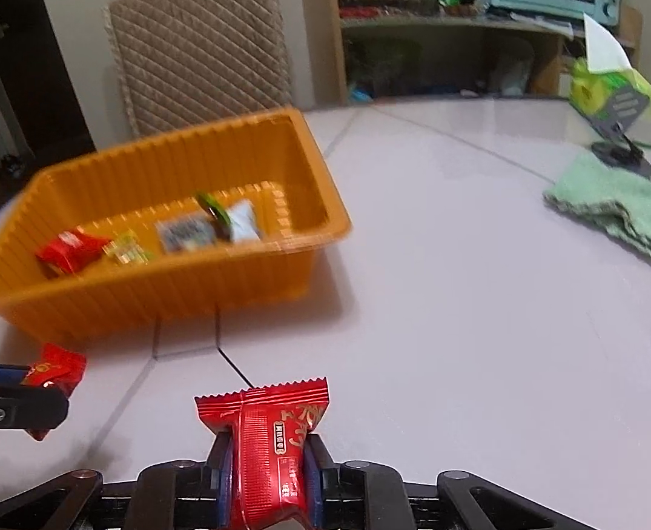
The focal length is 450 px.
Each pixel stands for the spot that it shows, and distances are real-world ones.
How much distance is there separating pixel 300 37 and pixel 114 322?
1220 millimetres

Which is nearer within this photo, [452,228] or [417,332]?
[417,332]

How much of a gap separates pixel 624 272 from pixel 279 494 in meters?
0.345

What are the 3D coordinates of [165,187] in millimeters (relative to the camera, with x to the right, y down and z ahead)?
(-155, -80, 423)

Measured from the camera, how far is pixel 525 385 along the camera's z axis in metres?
0.250

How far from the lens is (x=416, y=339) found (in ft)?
0.933

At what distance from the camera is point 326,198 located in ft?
0.955

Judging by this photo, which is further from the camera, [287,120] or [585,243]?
[287,120]

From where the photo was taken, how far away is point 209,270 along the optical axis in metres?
0.277

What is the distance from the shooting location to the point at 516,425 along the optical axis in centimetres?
23.1

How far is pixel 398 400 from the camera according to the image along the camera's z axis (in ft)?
0.820

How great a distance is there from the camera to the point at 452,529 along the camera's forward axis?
0.240ft

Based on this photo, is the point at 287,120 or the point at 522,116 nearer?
the point at 287,120

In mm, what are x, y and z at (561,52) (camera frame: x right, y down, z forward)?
(640, -586, 1000)

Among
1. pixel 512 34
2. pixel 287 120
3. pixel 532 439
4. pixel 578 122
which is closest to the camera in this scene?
pixel 532 439

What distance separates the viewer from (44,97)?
2.498 meters

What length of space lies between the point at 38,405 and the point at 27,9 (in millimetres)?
3167

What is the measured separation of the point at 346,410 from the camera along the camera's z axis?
248 mm

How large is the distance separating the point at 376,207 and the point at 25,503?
366 mm

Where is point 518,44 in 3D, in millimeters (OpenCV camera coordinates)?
(555, -638, 1096)

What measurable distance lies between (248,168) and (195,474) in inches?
14.57

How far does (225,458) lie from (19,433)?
23.1cm

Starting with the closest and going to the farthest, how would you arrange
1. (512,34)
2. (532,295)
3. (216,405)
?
(216,405), (532,295), (512,34)
